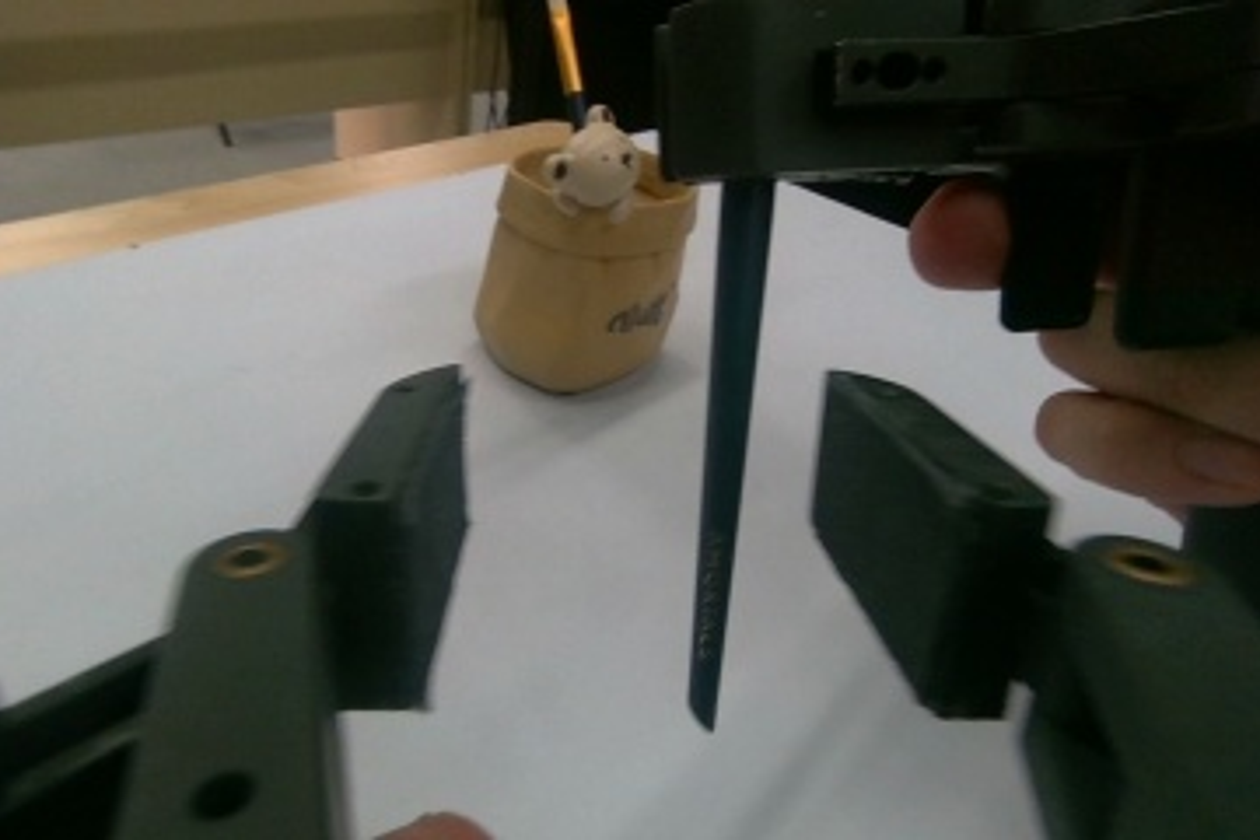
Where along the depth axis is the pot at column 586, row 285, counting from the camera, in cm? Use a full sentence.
Measured from the camera, the pot at column 586, row 285 is 27.2 centimetres away.

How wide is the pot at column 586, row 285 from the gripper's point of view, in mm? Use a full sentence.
Edge to edge, the pot at column 586, row 285 spans 74 millimetres.

